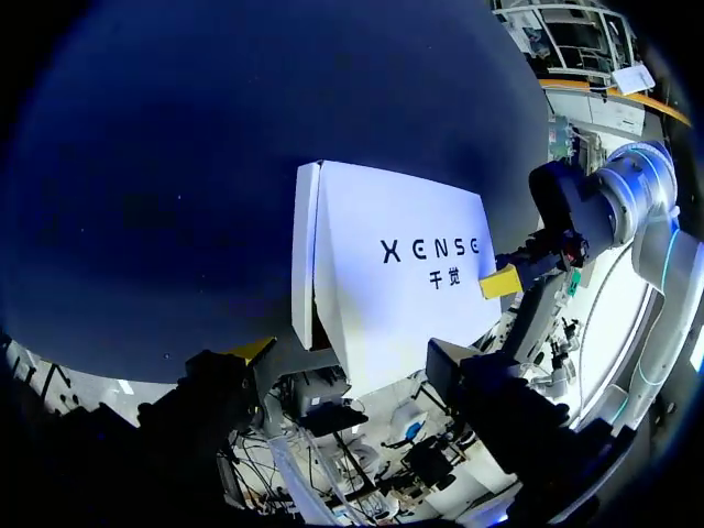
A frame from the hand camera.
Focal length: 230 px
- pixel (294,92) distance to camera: 14.2 centimetres
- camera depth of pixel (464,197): 20.7 centimetres
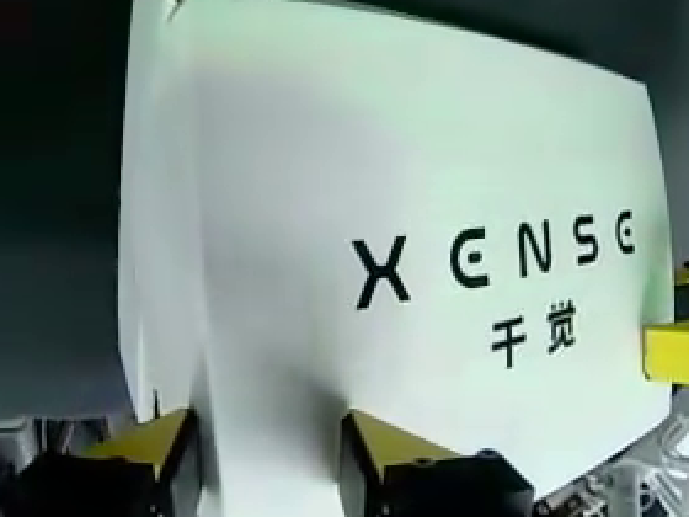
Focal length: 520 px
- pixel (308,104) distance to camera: 10.4 centimetres
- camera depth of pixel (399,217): 11.6 centimetres
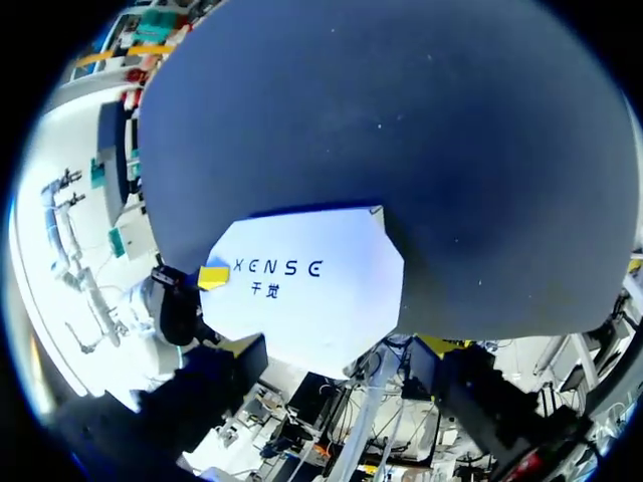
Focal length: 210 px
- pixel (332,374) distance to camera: 15.7 centimetres
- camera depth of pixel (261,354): 10.3 centimetres
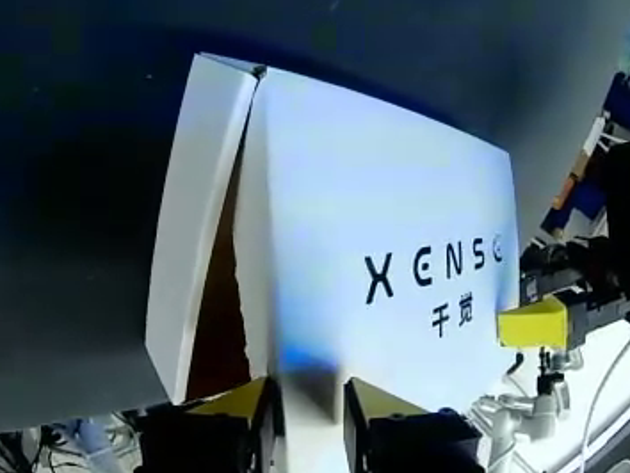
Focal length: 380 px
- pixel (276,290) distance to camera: 9.6 centimetres
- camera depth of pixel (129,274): 14.9 centimetres
